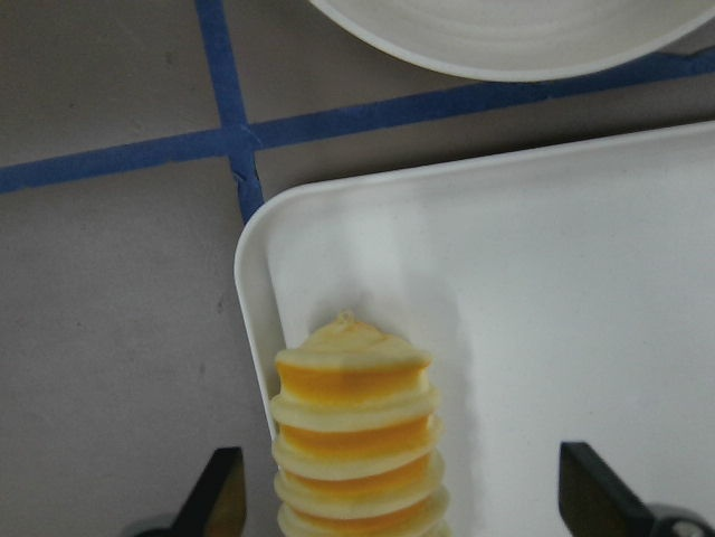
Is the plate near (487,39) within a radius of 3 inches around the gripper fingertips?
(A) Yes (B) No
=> B
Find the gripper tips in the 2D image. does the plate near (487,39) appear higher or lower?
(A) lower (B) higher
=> B
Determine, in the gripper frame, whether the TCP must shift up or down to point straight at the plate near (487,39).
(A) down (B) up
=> B
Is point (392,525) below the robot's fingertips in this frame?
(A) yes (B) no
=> A
